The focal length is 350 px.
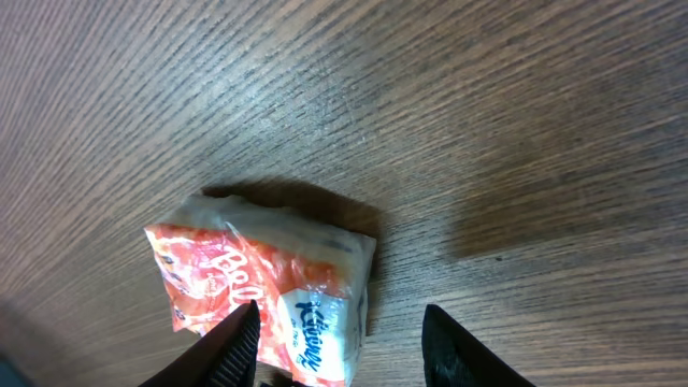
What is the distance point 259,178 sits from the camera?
124 mm

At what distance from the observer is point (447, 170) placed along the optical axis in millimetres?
97

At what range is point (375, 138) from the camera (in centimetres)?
10.1

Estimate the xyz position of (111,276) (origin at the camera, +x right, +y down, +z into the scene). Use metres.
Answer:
(-0.130, 0.048, 0.196)

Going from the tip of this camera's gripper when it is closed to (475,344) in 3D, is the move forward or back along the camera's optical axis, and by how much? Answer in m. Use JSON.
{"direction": "back", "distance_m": 0.025}

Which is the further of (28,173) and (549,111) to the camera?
(28,173)

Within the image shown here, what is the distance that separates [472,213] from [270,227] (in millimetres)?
61

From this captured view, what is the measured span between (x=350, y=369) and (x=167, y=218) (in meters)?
0.079

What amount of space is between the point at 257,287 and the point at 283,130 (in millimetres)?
50

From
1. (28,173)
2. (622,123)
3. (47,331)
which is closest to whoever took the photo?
(622,123)

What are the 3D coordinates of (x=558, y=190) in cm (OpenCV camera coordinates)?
(5.6, 0.0, 8.8)

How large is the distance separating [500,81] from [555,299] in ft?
0.215

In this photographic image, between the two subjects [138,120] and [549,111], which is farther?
[138,120]

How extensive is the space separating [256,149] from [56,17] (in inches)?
3.59

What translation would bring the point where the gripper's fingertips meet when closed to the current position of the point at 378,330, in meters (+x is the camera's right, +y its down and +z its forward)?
(0.015, 0.018, 0.039)

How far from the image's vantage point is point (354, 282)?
0.326ft

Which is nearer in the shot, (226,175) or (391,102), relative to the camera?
(391,102)

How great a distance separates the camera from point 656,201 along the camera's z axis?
0.082 m

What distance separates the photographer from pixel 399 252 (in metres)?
0.115

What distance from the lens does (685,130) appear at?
74mm

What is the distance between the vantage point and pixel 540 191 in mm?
90

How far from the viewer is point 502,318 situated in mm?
111

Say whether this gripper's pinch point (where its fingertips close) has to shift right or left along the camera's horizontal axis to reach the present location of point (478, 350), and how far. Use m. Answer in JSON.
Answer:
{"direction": "right", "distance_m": 0.027}

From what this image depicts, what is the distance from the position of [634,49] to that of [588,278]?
5.9cm

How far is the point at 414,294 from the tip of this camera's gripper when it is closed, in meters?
0.036

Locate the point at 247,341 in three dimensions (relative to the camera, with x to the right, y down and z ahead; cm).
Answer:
(-2.3, 3.6, 8.4)

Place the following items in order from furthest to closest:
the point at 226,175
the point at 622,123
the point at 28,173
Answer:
the point at 28,173 > the point at 226,175 > the point at 622,123
